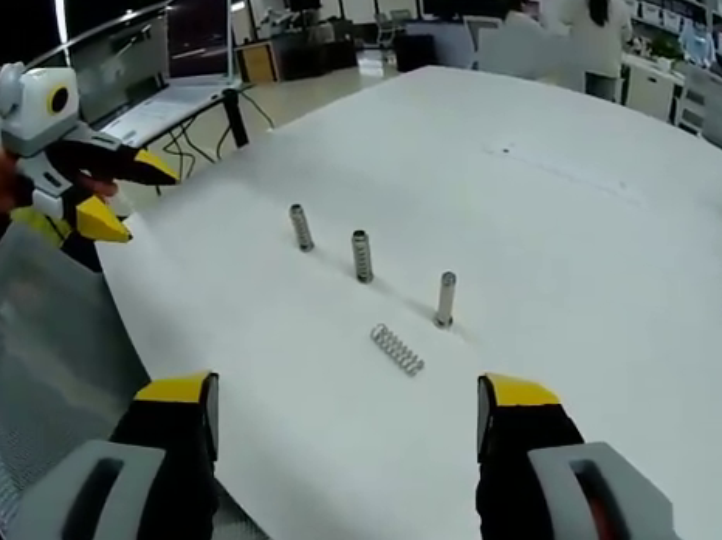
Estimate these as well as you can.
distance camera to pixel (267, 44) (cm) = 403.1
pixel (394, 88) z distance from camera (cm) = 82.8
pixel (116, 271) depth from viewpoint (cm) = 39.1
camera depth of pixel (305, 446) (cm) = 21.9
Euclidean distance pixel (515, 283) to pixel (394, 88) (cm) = 74.6
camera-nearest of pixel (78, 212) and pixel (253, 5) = pixel (78, 212)
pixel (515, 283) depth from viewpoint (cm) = 30.3
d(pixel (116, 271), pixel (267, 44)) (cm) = 514.2
